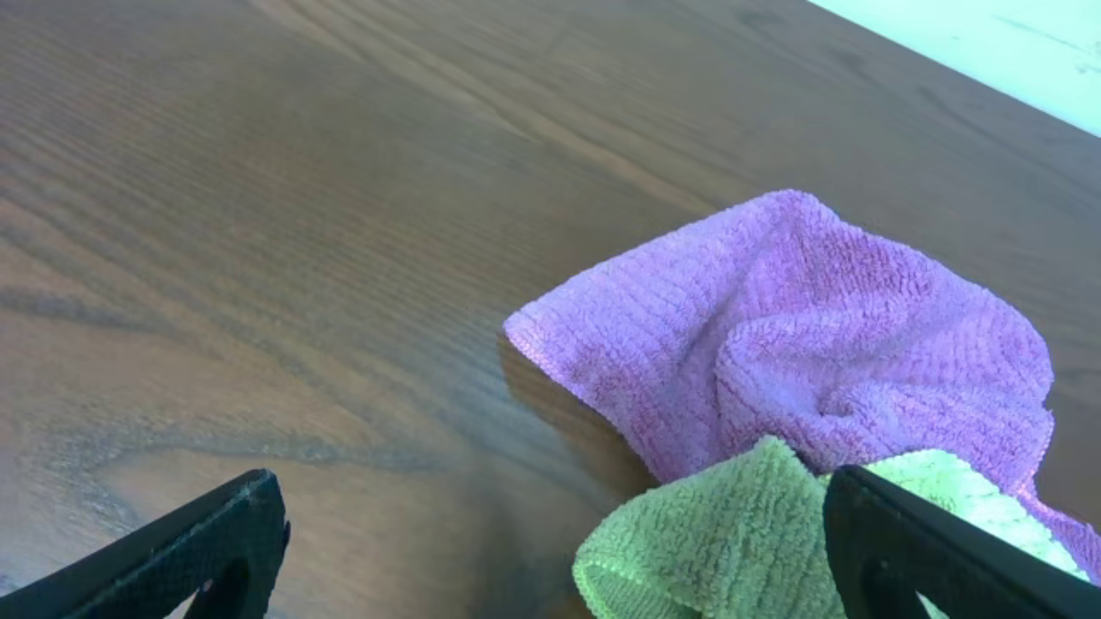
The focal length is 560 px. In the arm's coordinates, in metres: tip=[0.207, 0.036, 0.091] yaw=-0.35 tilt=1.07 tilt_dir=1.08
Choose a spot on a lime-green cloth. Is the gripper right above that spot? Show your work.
Lime-green cloth: pixel (709, 549)
Spot straight below the gripper: (466, 600)
Gap right in the picture ~ 0.055 m
Gap up in the picture ~ 0.006 m
Picture right, in the arm's axes = (cos(yaw), sin(yaw)) = (cos(-0.35), sin(-0.35)) = (0.939, -0.343)
Picture up, in the arm's axes = (-sin(yaw), cos(yaw)) = (0.343, 0.939)
Move = gap right * picture right + gap up * picture up = 0.055 * (0.939, -0.343) + 0.006 * (0.343, 0.939) = (0.054, -0.013) m
New position = tip + move = (0.207, 0.036) + (0.054, -0.013) = (0.261, 0.023) m
Length of the move = sqrt(0.054**2 + (-0.013)**2) = 0.056 m
Lined up (within 0.02 m)? 0.056 >= 0.02, so no
